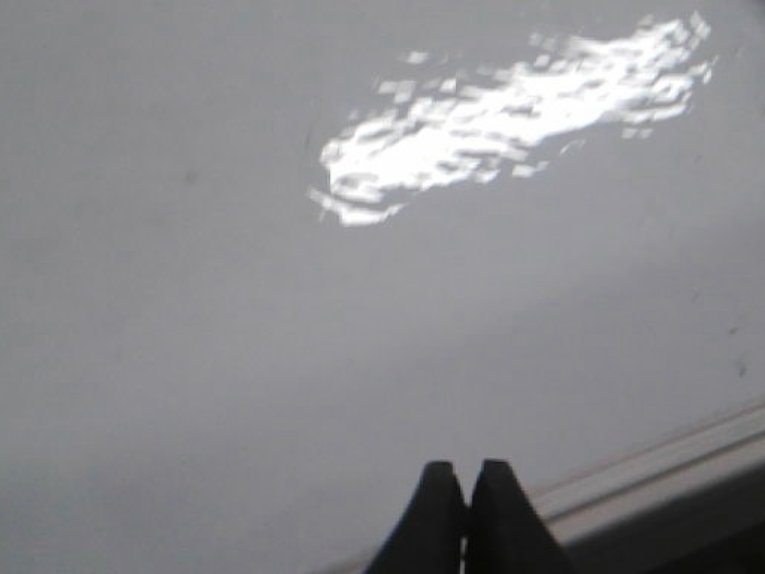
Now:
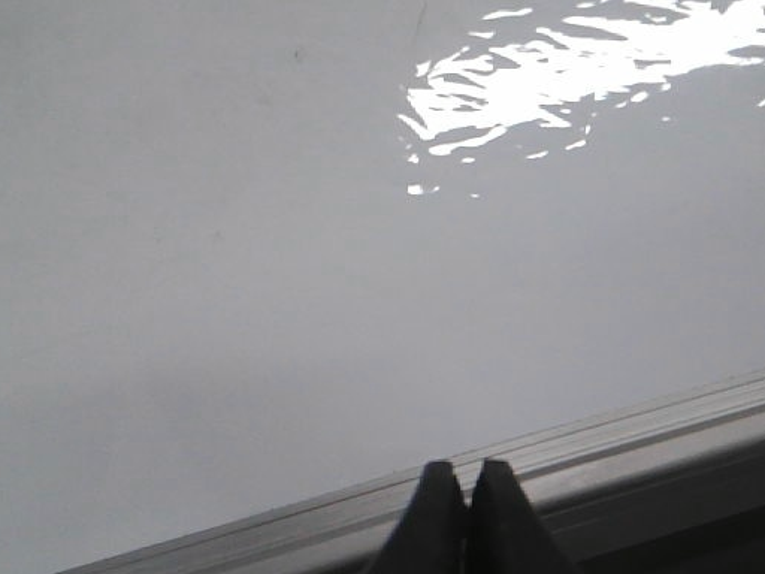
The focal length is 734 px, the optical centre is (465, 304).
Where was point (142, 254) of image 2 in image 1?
[39, 389]
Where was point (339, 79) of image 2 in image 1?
[234, 197]
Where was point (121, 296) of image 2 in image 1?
[18, 435]
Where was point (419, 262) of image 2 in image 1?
[325, 368]
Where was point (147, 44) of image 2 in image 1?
[35, 176]
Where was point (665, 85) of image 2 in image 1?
[546, 180]
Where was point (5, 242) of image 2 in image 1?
out of view
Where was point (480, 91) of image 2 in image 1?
[373, 198]
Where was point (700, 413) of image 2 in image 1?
[606, 491]
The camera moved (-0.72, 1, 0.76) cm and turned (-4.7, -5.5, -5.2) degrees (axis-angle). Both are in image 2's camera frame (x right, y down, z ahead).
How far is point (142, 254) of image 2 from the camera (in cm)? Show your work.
Match in image 1: (39, 389)
Lens distortion: small
Corrected for the turn = (39, 389) rotated by (4.7, 5.5, 5.2) degrees = (127, 292)
Shift in y = 292 - 254 = 38 px
Pixels from centre = 292 - 304 = -12 px
Depth = (focal length * move down - pixels from centre * move ahead) / shift = (734 * 1 - (-12) * 0.76) / 38 = (734 - (-9.12)) / 38 = 743.12 / 38 = 19.6 cm
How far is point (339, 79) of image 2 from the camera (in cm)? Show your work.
Match in image 1: (234, 197)
Lens distortion: small
Corrected for the turn = (234, 197) rotated by (4.7, 5.5, 5.2) degrees = (319, 121)
Shift in y = 121 - 79 = 42 px
Pixels from centre = 121 - 304 = -183 px
Depth = (focal length * move down - pixels from centre * move ahead) / shift = (734 * 1 - (-183) * 0.76) / 42 = (734 - (-139.08)) / 42 = 873.08 / 42 = 20.8 cm
